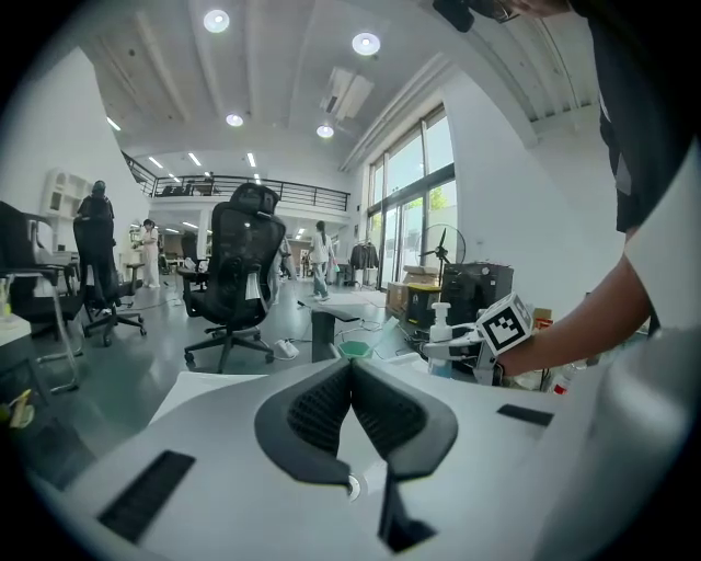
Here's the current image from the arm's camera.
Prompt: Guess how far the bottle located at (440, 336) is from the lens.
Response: 30.8 cm.

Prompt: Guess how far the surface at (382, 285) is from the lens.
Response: 510.1 cm.

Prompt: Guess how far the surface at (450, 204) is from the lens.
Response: 280.4 cm.

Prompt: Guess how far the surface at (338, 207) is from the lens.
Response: 663.2 cm.

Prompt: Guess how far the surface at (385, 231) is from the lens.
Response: 507.0 cm.

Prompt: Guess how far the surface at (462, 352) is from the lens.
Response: 24.9 cm.

